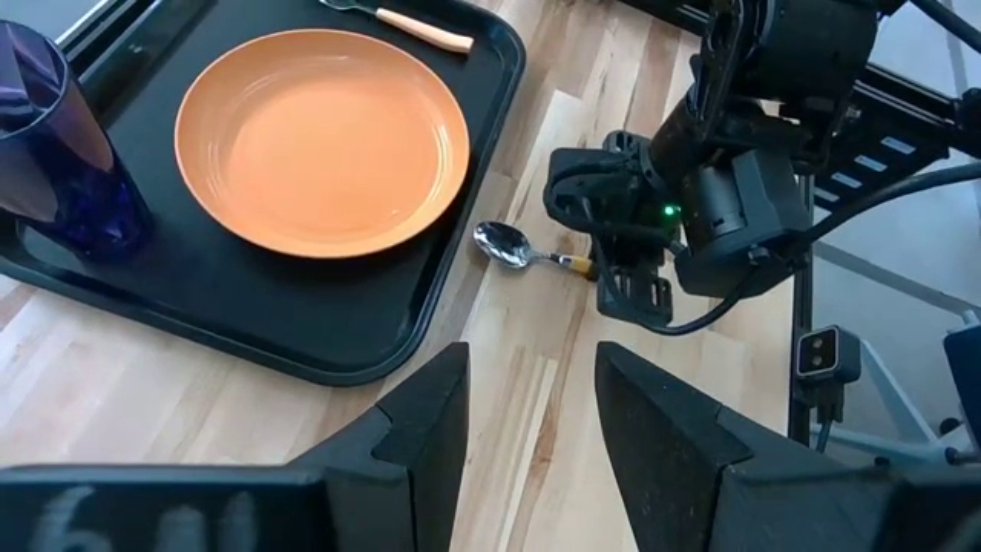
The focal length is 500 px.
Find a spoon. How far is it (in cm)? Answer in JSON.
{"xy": [501, 243], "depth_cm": 46.5}
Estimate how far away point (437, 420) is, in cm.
7.0
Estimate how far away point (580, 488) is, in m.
0.404
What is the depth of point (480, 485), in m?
0.388
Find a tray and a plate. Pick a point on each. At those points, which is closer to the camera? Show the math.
Tray: at (322, 319), depth: about 41.2 cm
Plate: at (322, 140), depth: about 47.7 cm
Compare the depths: 41.2 < 47.7
Closer to the camera: tray
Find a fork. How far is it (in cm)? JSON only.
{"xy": [454, 43], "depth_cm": 55.3}
